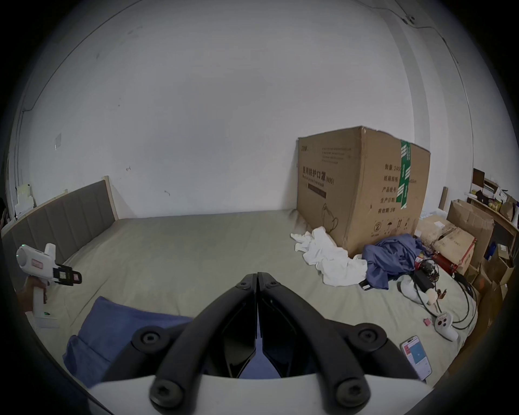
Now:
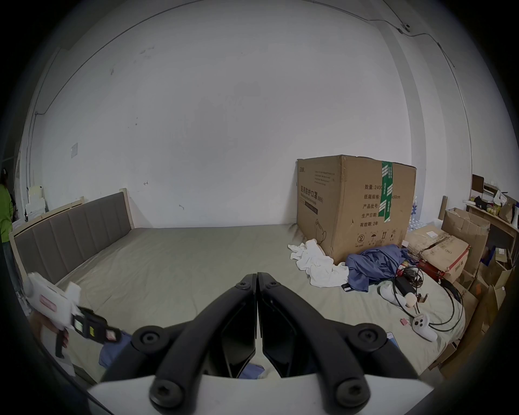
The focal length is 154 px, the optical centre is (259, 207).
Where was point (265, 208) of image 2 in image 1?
[258, 191]
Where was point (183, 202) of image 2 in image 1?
[171, 186]
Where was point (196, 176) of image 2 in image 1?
[184, 158]
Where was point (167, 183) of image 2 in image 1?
[155, 167]
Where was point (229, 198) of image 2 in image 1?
[220, 180]
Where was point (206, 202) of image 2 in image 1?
[195, 186]
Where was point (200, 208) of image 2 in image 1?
[189, 193]
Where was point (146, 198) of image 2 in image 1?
[133, 184]
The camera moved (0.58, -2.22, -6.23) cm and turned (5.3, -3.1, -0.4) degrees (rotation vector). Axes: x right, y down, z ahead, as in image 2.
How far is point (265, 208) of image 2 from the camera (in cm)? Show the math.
Same point in image 1: (258, 191)
Lens distortion: small
Without the rotation = (258, 191) rotated by (-5.3, 3.1, 0.4) degrees = (266, 205)
Parallax in y = 205 - 208 = -3 px, too small to triangulate
Estimated depth ≈ 117.3 cm
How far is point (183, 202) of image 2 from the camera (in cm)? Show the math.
Same point in image 1: (171, 186)
Lens distortion: too large to triangulate
Estimated depth ≈ 112.7 cm
